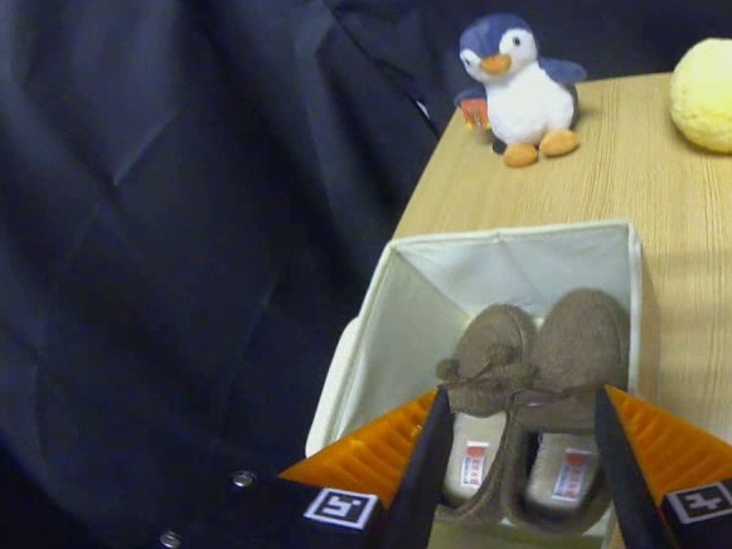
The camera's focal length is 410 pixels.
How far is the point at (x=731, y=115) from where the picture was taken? 264 mm
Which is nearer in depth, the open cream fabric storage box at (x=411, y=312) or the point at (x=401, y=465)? the point at (x=401, y=465)
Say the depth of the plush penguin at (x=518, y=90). 448 mm
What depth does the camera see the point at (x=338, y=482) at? 95 mm
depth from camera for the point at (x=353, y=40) 802 mm
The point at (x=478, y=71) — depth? 442 mm
